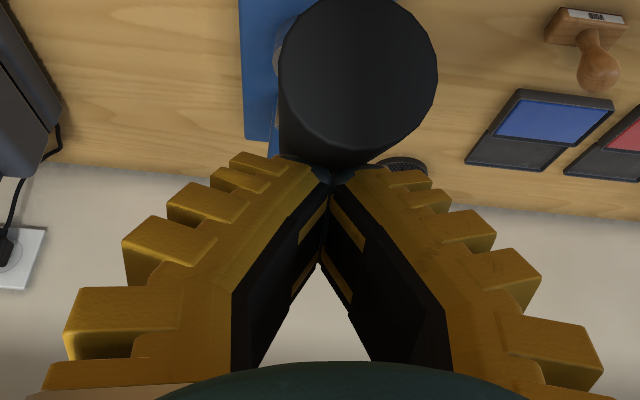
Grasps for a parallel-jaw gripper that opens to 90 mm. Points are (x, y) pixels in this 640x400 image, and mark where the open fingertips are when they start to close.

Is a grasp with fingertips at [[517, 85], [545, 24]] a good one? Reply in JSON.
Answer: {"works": false, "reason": "misses"}

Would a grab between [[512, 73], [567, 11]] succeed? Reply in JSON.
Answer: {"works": false, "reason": "misses"}

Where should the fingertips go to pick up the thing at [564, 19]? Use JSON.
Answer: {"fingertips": [[559, 52], [627, 63]]}

